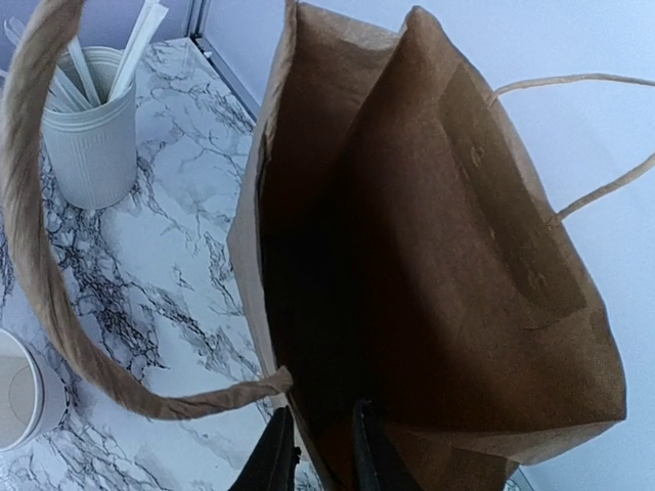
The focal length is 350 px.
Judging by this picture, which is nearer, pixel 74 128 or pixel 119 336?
pixel 74 128

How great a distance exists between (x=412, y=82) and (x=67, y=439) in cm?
41.8

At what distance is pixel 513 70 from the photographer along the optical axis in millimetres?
262

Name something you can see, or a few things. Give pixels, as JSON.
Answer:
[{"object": "paper bag", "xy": [461, 256]}]

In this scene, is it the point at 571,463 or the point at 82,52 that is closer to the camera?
the point at 82,52

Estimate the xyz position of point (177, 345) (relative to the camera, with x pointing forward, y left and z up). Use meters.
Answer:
(0.332, 0.145, -0.105)

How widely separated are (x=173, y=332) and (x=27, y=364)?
17.4 cm

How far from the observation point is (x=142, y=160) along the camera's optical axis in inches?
16.30

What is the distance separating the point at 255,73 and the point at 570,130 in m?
0.471

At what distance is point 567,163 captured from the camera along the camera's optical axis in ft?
0.850

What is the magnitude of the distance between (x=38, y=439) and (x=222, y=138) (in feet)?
1.452

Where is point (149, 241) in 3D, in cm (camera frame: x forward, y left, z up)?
(37.1, 19.2, 0.1)

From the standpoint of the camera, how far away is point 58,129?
0.246 m

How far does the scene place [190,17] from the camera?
1.861 feet

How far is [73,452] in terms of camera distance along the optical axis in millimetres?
237

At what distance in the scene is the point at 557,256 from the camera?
0.563 feet

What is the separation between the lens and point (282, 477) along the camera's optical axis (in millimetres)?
72

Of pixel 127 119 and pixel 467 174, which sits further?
pixel 127 119
